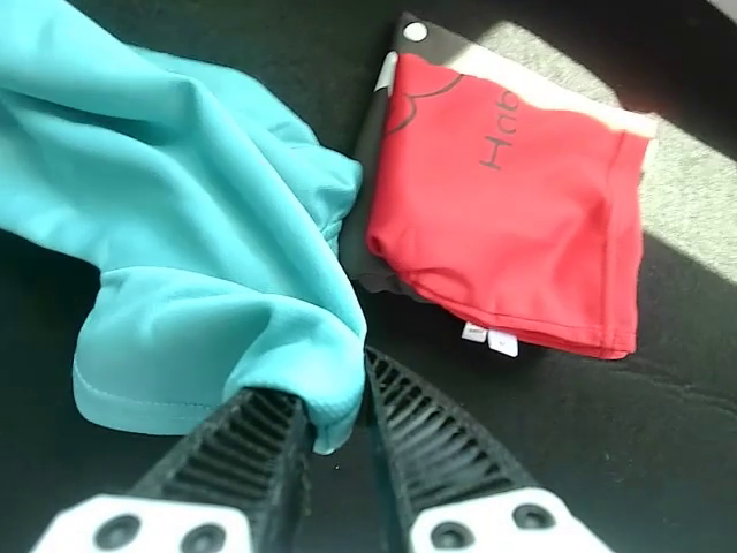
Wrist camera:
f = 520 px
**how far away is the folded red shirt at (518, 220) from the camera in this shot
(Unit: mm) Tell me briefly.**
Looks like 270 mm.

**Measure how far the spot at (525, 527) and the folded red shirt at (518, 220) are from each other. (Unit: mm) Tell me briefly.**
Straight line: 210 mm.

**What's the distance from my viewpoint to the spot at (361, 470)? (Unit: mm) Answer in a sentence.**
The camera is 281 mm from the spot at (361, 470).

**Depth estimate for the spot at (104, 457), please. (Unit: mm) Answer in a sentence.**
It's about 236 mm away.

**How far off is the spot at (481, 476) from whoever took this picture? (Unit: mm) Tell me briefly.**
Looks like 88 mm.

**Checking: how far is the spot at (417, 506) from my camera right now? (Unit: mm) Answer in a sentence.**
The camera is 81 mm from the spot at (417, 506).

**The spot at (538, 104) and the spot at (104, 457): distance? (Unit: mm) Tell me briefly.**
Just about 288 mm.

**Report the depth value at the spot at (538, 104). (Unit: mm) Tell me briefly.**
298 mm.

